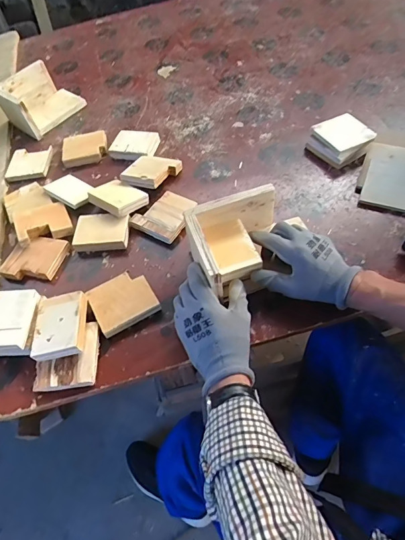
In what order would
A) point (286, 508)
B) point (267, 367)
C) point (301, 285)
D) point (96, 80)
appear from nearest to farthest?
point (286, 508) < point (301, 285) < point (96, 80) < point (267, 367)

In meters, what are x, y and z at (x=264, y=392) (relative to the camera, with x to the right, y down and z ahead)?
(0.181, 0.356, 1.088)

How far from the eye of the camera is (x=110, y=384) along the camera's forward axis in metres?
0.502

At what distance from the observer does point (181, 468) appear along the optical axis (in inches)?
24.44

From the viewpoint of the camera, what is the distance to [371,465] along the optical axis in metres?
0.532

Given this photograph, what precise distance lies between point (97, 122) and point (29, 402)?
0.617m

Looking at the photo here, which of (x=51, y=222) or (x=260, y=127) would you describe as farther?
(x=260, y=127)

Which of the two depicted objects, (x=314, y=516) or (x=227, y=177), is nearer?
(x=314, y=516)

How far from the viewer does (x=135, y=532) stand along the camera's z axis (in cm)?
93.5

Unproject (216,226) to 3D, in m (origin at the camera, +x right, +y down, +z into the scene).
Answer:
(0.021, -0.066, 0.561)

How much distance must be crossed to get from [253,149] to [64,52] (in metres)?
0.673

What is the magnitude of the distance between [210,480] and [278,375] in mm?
757

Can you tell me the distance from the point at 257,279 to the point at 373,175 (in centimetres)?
31.6

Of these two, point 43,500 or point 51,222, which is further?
point 43,500

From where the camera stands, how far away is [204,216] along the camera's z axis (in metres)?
0.551

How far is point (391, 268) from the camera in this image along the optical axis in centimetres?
56.6

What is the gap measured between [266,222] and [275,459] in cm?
36.6

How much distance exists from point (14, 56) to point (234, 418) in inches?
46.50

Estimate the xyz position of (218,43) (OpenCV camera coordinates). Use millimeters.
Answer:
(42, -587, 966)

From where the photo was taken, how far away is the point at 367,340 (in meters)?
0.658

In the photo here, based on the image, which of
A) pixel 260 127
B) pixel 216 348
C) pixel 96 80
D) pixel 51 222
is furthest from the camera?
pixel 96 80

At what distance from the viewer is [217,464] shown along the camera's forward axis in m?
0.353

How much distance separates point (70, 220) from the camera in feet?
2.172
